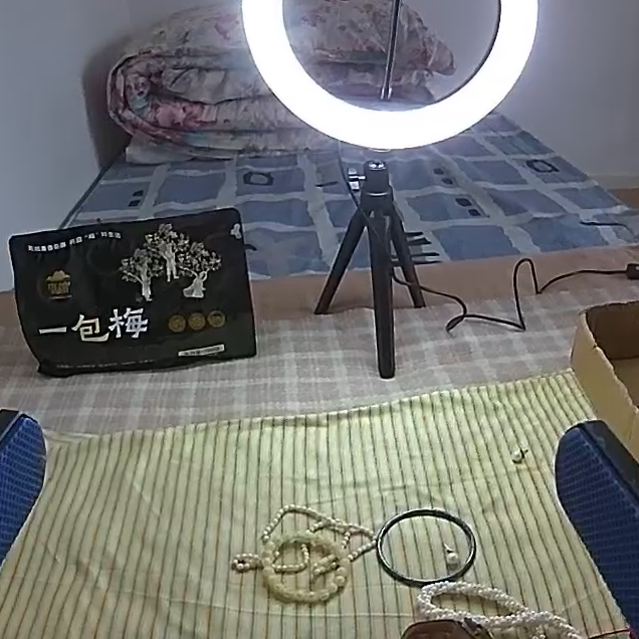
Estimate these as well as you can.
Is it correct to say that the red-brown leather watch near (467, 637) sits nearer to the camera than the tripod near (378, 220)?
Yes
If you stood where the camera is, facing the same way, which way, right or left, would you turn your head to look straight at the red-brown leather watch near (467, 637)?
Right
